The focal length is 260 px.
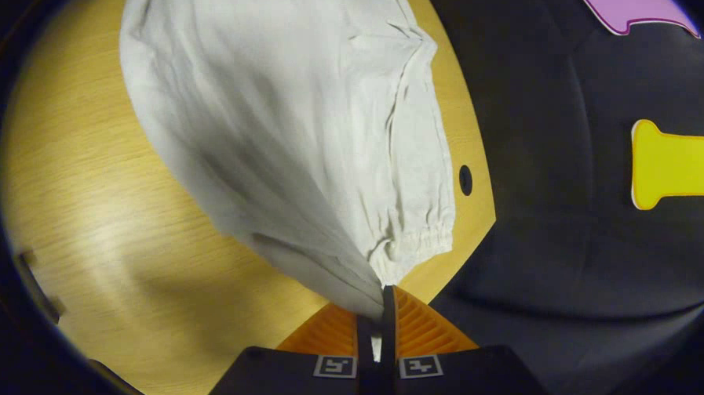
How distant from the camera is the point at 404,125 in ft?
0.83

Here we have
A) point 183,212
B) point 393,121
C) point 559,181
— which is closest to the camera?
point 183,212

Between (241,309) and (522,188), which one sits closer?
(241,309)

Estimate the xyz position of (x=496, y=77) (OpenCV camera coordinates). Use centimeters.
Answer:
(28.8, -27.2, 38.8)

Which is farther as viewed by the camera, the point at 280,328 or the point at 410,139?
the point at 410,139

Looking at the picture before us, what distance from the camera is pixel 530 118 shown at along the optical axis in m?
0.37

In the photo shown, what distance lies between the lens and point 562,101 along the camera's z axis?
29.3 cm

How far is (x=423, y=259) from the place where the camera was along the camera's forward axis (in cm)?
27.6

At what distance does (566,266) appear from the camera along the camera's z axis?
31.7 centimetres

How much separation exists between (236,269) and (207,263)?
21 millimetres

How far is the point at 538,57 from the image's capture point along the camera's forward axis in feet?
0.95

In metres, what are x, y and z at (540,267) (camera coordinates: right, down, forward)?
(0.359, 0.166, 0.369)

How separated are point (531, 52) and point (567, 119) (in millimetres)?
159

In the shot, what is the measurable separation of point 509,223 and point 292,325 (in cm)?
52.1

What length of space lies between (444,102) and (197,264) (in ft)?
1.31

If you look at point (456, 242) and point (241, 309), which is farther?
point (456, 242)

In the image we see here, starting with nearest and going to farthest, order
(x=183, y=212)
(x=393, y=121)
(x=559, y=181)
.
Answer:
(x=183, y=212)
(x=393, y=121)
(x=559, y=181)

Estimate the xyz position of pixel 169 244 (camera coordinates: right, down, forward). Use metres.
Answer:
(-0.112, 0.035, 0.122)

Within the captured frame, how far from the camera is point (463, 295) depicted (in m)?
0.45

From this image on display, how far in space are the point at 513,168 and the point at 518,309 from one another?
333mm

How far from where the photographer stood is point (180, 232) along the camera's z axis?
128 mm

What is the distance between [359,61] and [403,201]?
163mm

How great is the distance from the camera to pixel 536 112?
355mm
